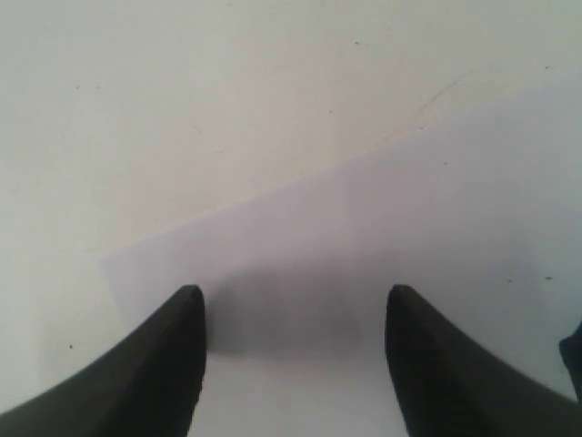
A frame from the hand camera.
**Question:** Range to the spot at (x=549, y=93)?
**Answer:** 14.6 centimetres

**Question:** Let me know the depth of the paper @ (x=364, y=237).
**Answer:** 13.6 centimetres

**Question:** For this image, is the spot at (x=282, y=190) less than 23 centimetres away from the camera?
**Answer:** Yes

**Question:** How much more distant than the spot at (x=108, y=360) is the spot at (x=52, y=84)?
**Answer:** 4.5 centimetres

